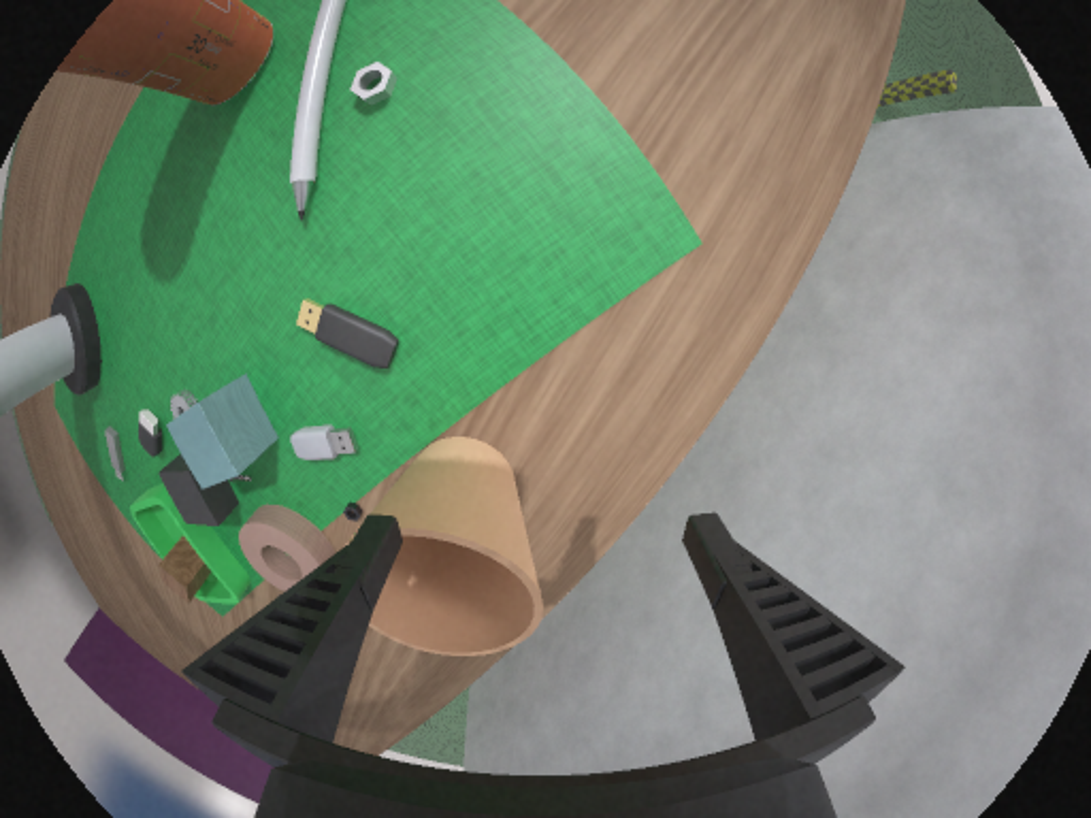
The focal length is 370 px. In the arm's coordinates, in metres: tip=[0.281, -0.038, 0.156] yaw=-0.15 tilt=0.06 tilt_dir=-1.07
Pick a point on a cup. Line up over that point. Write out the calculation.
Cup: pixel (452, 578)
Where the gripper would land: (535, 405)
Gap right in the picture ~ -0.040 m
Gap up in the picture ~ -0.068 m
Picture right, in the arm's axes = (cos(yaw), sin(yaw)) = (cos(-0.15), sin(-0.15)) = (0.989, -0.149)
Picture up, in the arm's axes = (-sin(yaw), cos(yaw)) = (0.149, 0.989)
Move = gap right * picture right + gap up * picture up = -0.040 * (0.989, -0.149) + (-0.068) * (0.149, 0.989) = (-0.050, -0.061) m
Target = tip + move = (0.281, -0.038) + (-0.050, -0.061) = (0.231, -0.099) m
Length of the move = sqrt((-0.050)**2 + (-0.061)**2) = 0.079 m
Lined up before the move (within 0.02 m)? 0.079 >= 0.02, so no
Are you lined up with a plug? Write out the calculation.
Plug: pixel (348, 333)
Where the gripper would land: (535, 405)
Gap right in the picture ~ -0.079 m
Gap up in the picture ~ 0.039 m
Picture right, in the arm's axes = (cos(yaw), sin(yaw)) = (cos(-0.15), sin(-0.15)) = (0.989, -0.149)
Picture up, in the arm's axes = (-sin(yaw), cos(yaw)) = (0.149, 0.989)
Move = gap right * picture right + gap up * picture up = -0.079 * (0.989, -0.149) + 0.039 * (0.149, 0.989) = (-0.072, 0.050) m
Target = tip + move = (0.281, -0.038) + (-0.072, 0.050) = (0.209, 0.012) m
Length of the move = sqrt((-0.072)**2 + 0.050**2) = 0.088 m
Lined up (within 0.02 m)? 0.088 >= 0.02, so no
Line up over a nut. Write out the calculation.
Nut: pixel (369, 77)
Where the gripper would land: (535, 405)
Gap right in the picture ~ -0.068 m
Gap up in the picture ~ 0.151 m
Picture right, in the arm's axes = (cos(yaw), sin(yaw)) = (cos(-0.15), sin(-0.15)) = (0.989, -0.149)
Picture up, in the arm's axes = (-sin(yaw), cos(yaw)) = (0.149, 0.989)
Move = gap right * picture right + gap up * picture up = -0.068 * (0.989, -0.149) + 0.151 * (0.149, 0.989) = (-0.045, 0.159) m
Target = tip + move = (0.281, -0.038) + (-0.045, 0.159) = (0.236, 0.121) m
Length of the move = sqrt((-0.045)**2 + 0.159**2) = 0.165 m
Lined up before the move (within 0.02 m)? 0.165 >= 0.02, so no
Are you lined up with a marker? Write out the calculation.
Marker: pixel (314, 103)
Where the gripper would land: (535, 405)
Gap right in the picture ~ -0.091 m
Gap up in the picture ~ 0.143 m
Picture right, in the arm's axes = (cos(yaw), sin(yaw)) = (cos(-0.15), sin(-0.15)) = (0.989, -0.149)
Picture up, in the arm's axes = (-sin(yaw), cos(yaw)) = (0.149, 0.989)
Move = gap right * picture right + gap up * picture up = -0.091 * (0.989, -0.149) + 0.143 * (0.149, 0.989) = (-0.069, 0.155) m
Target = tip + move = (0.281, -0.038) + (-0.069, 0.155) = (0.212, 0.117) m
Length of the move = sqrt((-0.069)**2 + 0.155**2) = 0.170 m
Lined up (within 0.02 m)? 0.170 >= 0.02, so no
